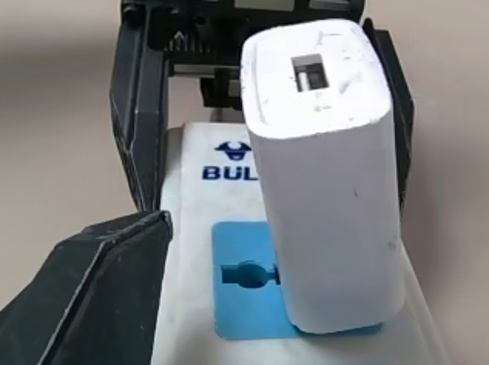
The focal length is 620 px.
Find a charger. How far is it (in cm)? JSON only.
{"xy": [321, 173], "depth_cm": 10.0}
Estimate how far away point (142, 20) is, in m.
0.19
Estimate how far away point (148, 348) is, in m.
0.09
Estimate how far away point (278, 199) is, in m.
0.10
